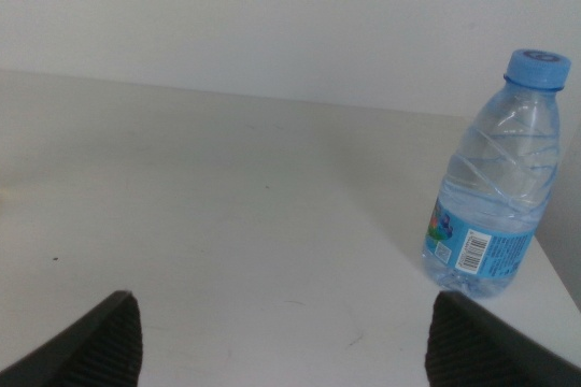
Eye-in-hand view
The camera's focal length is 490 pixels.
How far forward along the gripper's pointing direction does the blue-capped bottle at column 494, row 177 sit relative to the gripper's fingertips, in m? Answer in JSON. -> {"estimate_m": 0.184}
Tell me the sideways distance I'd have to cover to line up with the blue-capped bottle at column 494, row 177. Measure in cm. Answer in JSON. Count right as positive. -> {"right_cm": 13.4}
